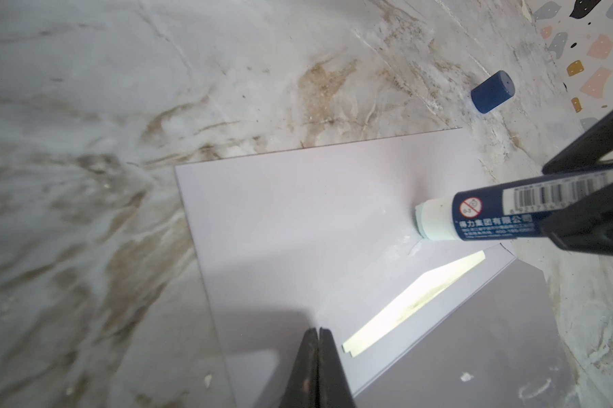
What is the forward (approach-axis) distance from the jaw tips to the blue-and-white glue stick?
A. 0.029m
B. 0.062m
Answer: A
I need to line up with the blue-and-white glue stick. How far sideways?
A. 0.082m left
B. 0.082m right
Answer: B
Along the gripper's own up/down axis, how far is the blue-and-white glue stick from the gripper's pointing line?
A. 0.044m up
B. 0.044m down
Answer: A
